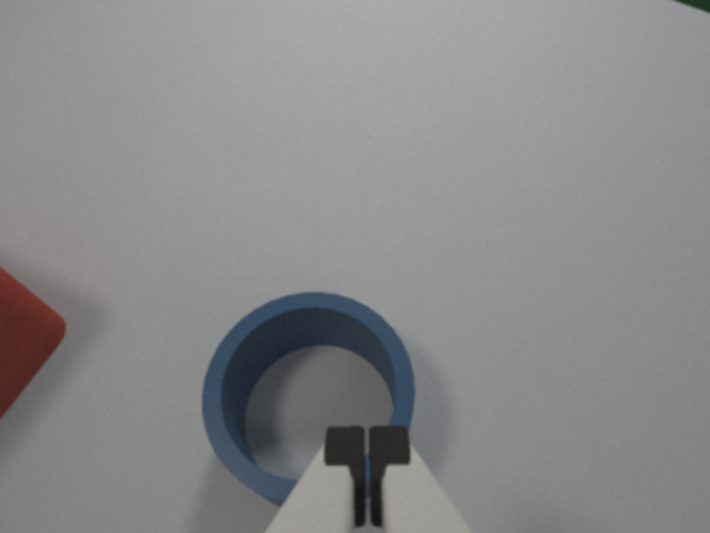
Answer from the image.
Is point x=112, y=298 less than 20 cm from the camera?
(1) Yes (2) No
(2) No
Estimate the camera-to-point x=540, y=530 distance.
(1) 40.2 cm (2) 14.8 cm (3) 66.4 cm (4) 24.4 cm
(4) 24.4 cm
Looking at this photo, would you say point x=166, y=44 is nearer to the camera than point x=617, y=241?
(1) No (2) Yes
(1) No
